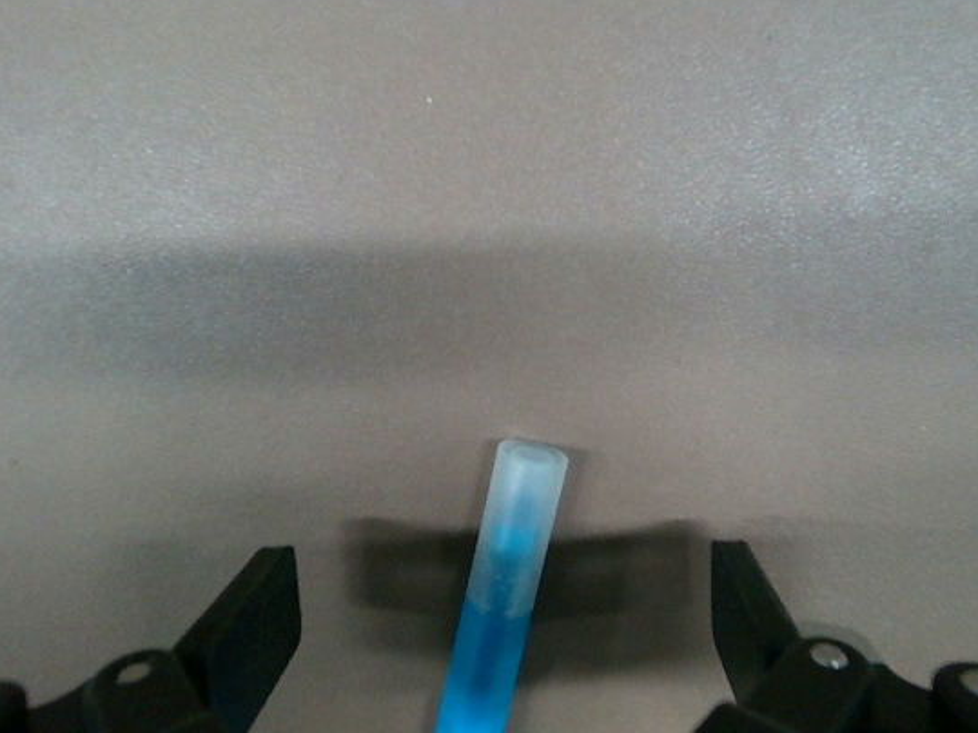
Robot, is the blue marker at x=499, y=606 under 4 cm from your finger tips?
Yes.
